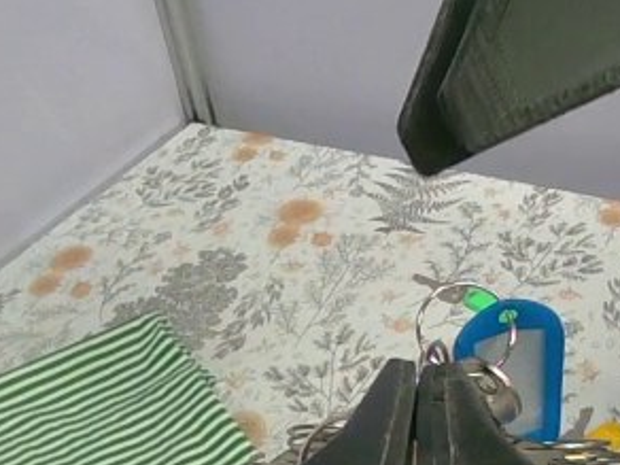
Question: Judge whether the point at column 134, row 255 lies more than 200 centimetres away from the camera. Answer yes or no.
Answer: No.

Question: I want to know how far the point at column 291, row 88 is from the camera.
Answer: Depth: 97.5 centimetres.

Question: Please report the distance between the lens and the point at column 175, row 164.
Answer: I'd estimate 94.3 centimetres.

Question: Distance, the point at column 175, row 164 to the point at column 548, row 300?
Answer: Straight line: 45.9 centimetres.

